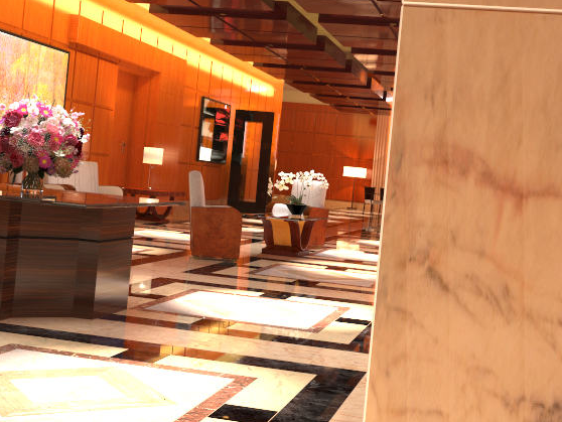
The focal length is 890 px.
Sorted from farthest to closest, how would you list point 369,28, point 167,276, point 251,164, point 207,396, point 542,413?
point 251,164 → point 369,28 → point 167,276 → point 207,396 → point 542,413

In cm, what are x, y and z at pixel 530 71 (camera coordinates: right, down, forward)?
(24, -14, 85)

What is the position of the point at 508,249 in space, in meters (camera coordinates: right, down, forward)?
(0.22, 0.04, 0.86)

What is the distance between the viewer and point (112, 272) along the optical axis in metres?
5.87

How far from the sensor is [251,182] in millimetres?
24366

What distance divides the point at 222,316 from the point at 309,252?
19.5 feet

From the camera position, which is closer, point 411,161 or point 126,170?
point 411,161

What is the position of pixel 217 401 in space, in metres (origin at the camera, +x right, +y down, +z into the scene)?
(-0.28, 0.83, 3.95)

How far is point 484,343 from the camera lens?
866mm

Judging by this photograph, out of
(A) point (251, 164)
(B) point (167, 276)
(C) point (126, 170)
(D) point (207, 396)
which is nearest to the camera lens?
(D) point (207, 396)

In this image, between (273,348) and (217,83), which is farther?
(217,83)

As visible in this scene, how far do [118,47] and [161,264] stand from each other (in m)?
7.07

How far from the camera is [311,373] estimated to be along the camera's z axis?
4660 millimetres

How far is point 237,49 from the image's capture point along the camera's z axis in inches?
663

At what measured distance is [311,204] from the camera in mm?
13015

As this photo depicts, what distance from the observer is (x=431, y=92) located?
87 centimetres

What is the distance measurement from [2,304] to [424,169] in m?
4.89

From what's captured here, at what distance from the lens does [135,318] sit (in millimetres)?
5834

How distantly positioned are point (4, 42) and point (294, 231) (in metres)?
4.66

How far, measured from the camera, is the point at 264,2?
1191cm

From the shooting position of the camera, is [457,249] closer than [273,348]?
Yes

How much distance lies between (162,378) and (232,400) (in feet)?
1.51

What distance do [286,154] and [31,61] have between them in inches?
826
